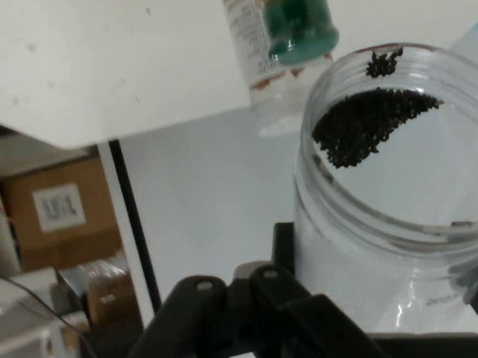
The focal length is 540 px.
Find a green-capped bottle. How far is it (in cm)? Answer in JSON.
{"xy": [289, 29], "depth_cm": 25.8}
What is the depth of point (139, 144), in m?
1.001
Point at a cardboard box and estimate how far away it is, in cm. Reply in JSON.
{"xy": [54, 209], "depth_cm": 127.2}
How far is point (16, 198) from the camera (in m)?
1.268
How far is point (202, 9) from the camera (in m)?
0.445
